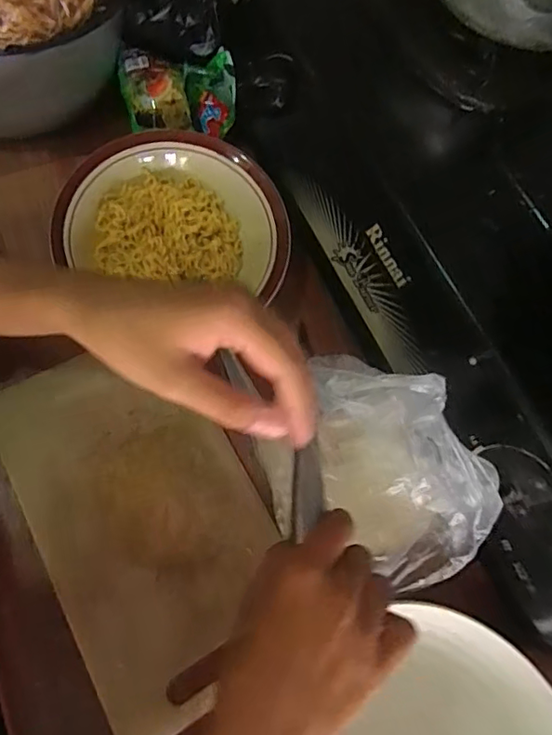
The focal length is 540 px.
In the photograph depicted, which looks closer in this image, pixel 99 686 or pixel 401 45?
pixel 99 686

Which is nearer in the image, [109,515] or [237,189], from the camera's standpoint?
[109,515]

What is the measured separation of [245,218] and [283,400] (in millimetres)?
235

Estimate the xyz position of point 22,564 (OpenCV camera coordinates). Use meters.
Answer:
(-0.178, 0.129, 0.367)

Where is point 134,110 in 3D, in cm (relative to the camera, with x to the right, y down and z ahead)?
(-12.8, -22.6, 42.8)

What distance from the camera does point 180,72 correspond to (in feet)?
1.40

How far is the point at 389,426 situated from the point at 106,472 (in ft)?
0.67

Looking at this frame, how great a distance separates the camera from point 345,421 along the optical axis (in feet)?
1.37

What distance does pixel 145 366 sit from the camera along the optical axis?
23.6cm

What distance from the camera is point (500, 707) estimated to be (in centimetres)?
41.1

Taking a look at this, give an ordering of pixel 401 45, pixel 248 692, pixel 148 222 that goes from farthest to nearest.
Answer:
pixel 401 45 → pixel 148 222 → pixel 248 692

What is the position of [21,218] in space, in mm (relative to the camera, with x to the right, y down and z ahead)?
(-226, -133, 429)

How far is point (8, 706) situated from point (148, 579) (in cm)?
10.7

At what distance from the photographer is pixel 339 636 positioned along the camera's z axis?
29.0cm

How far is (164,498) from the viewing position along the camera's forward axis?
392 mm

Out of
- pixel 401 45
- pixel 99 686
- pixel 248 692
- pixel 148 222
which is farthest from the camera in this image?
pixel 401 45

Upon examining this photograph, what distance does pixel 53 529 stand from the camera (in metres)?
0.36

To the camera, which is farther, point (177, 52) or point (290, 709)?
point (177, 52)

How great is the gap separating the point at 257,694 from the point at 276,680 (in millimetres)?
10

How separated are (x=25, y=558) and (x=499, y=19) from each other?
51.1cm

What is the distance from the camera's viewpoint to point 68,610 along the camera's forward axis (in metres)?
0.36

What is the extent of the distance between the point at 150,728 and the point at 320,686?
0.459 feet

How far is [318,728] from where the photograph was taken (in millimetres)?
279
